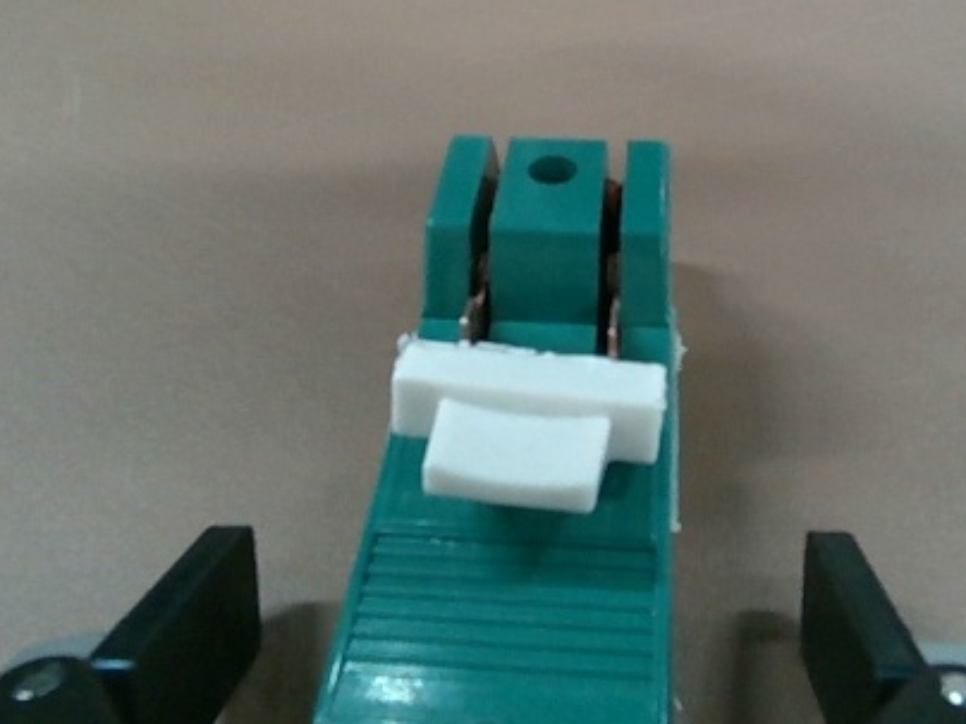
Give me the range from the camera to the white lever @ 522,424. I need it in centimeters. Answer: About 12.2 cm
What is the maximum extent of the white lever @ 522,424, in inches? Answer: About 1.4 in
